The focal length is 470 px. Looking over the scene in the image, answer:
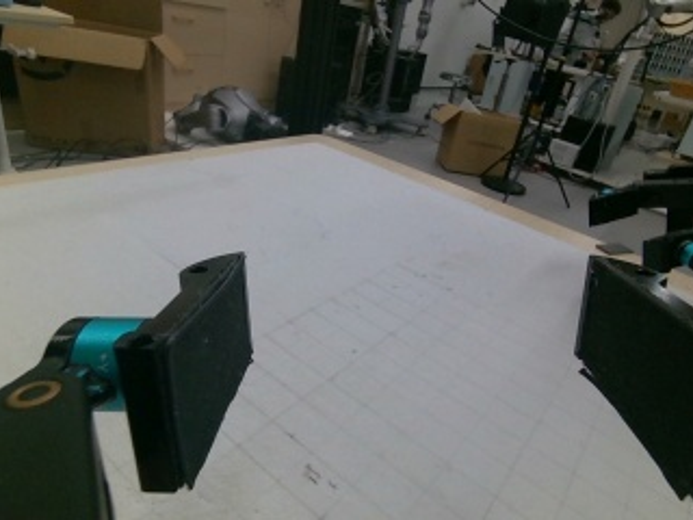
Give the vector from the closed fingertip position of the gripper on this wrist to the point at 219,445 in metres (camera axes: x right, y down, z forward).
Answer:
(-0.068, 0.071, 0.087)

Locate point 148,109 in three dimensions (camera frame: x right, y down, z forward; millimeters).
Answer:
(-874, -667, 2114)

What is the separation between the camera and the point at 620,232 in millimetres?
2365

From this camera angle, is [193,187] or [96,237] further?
[193,187]

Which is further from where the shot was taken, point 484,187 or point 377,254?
point 484,187

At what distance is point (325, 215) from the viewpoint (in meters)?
0.426

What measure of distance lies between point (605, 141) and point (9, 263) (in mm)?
3596

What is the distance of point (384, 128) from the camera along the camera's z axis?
358.0 centimetres

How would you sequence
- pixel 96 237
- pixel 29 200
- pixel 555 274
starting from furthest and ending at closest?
pixel 555 274, pixel 29 200, pixel 96 237

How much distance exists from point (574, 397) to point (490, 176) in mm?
2678

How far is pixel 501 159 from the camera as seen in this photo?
2.799 meters

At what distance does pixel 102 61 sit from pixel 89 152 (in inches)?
16.72

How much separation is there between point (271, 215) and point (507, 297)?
205mm

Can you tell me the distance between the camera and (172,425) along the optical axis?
6.8cm

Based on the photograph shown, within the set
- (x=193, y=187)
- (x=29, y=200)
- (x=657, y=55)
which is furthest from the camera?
(x=657, y=55)

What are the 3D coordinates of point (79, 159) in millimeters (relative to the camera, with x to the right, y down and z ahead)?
(-1146, -433, 2063)

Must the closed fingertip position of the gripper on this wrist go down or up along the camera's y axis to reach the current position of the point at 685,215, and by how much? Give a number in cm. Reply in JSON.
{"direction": "up", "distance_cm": 4.1}

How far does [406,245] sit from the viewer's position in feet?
1.310

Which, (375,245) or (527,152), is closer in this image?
(375,245)

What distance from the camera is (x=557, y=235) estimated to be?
0.526 m

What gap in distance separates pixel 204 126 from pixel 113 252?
233.6cm

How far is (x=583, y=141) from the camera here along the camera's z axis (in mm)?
3135

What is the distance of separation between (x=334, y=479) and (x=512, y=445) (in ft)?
0.298

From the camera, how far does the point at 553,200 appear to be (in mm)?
2701

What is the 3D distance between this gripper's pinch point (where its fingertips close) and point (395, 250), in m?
0.277

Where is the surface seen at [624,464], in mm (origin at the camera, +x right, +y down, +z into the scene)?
(137, 101, 223)

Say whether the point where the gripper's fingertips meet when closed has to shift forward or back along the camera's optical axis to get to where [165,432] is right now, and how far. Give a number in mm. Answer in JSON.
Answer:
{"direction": "back", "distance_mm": 45}
